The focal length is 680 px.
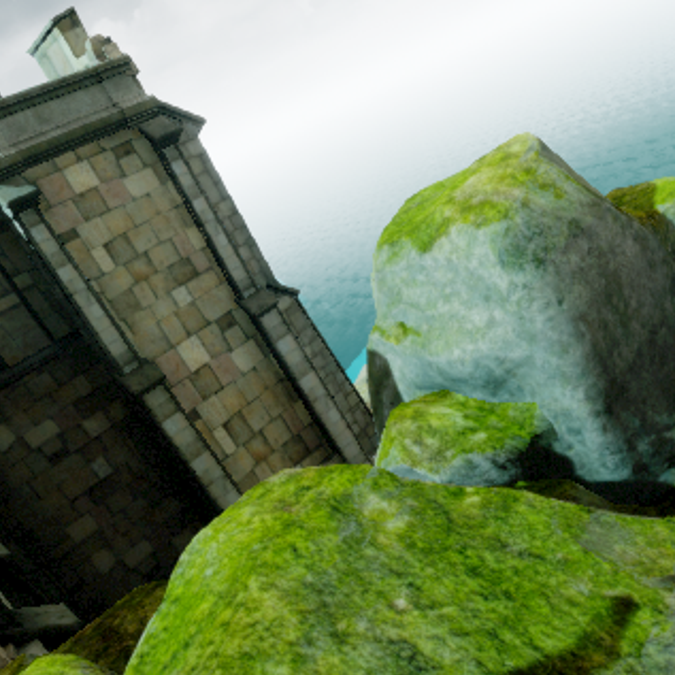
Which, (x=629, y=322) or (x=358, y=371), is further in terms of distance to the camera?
(x=358, y=371)

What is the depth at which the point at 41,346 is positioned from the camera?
17107 millimetres

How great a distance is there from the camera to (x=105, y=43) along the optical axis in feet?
57.5

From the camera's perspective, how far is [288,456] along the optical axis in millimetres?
19047

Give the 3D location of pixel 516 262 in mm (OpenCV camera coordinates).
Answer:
(1434, -575, 5326)

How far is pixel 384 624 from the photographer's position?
313 cm

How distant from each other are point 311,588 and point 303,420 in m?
16.1

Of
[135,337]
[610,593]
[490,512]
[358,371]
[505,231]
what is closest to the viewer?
[610,593]

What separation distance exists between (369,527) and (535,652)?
1.11 m

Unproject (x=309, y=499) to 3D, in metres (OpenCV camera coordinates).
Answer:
(-0.14, 0.93, 3.85)

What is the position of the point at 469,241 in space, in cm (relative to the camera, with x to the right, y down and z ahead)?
(109, -76, 553)

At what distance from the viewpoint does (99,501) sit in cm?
1732

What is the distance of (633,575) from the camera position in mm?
3209

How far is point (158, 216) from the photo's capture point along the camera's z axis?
17.7 meters

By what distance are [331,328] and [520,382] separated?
235 ft

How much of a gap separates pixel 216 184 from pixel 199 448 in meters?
6.78

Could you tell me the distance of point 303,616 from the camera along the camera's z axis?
10.6ft

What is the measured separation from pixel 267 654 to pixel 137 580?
15934 millimetres

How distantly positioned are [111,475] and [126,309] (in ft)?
13.6

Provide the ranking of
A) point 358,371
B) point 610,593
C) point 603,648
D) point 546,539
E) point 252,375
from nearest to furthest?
point 603,648, point 610,593, point 546,539, point 252,375, point 358,371

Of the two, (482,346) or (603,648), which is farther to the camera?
(482,346)

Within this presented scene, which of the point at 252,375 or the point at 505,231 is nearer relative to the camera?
the point at 505,231

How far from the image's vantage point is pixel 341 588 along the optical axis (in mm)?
3326
